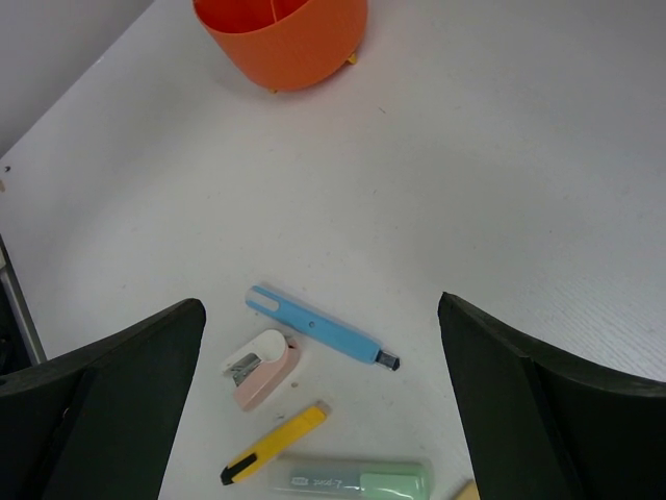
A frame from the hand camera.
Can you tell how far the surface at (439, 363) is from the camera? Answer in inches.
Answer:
~11.7 inches
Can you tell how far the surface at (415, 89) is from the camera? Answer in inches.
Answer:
~14.7 inches
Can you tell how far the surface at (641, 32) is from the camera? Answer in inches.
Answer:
~12.5 inches
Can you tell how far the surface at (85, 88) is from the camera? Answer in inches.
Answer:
~21.8 inches
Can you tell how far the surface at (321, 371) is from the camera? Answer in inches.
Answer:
~12.8 inches
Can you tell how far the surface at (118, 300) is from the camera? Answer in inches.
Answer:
~16.6 inches
